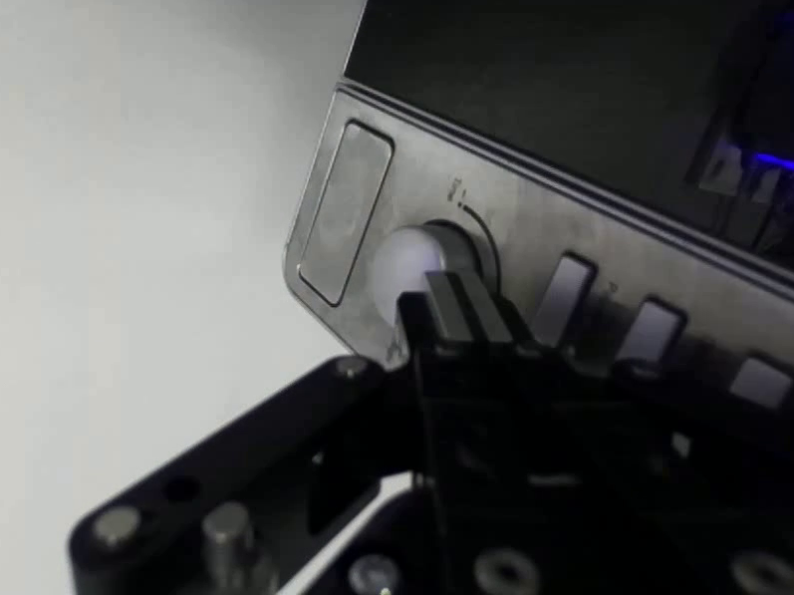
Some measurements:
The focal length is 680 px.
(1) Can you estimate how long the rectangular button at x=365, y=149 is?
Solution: About 5.9 cm.
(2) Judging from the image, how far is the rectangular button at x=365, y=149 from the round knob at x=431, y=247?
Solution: About 5.5 cm.
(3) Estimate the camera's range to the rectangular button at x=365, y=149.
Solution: About 22.5 cm.
